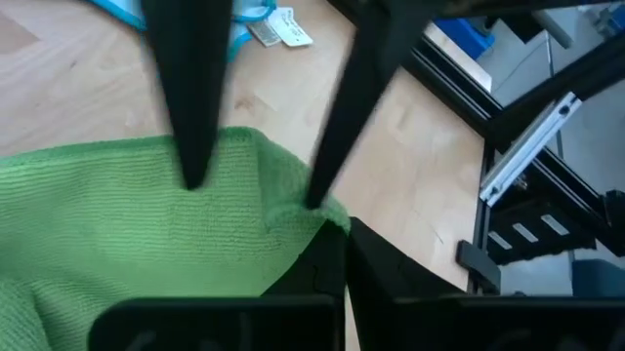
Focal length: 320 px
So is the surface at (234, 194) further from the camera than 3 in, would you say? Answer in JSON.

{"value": true}

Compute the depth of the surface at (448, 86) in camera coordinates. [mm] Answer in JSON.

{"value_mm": 415}

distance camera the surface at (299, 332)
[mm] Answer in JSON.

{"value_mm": 36}

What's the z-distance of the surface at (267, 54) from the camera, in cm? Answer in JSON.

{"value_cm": 30.2}

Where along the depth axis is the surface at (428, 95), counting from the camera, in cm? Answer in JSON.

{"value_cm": 42.0}

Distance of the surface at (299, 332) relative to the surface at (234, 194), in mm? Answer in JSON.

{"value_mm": 93}

